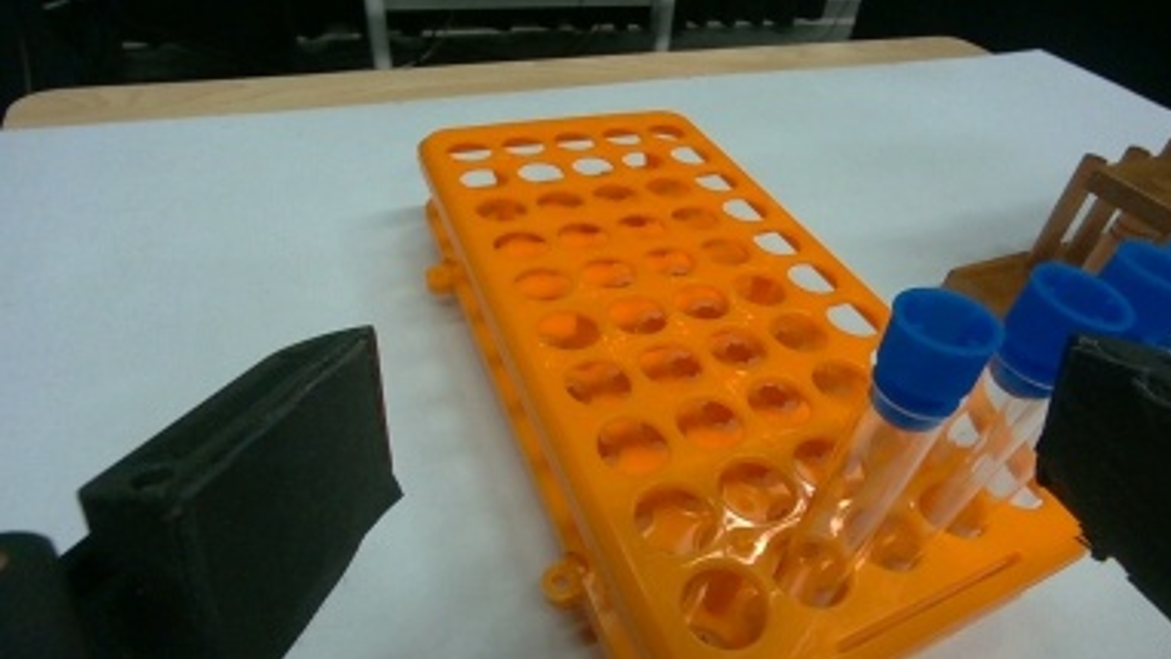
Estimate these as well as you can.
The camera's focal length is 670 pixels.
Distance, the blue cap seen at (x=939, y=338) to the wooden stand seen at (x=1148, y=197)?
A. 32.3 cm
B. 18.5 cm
B. 18.5 cm

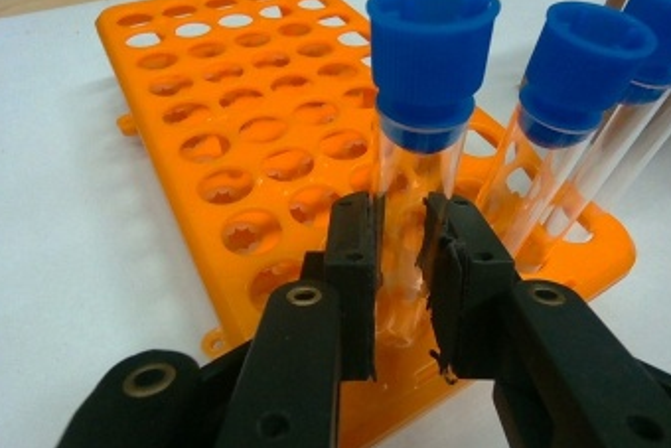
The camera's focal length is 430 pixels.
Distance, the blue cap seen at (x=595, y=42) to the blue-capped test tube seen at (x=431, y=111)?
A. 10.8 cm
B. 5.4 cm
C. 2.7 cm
C. 2.7 cm

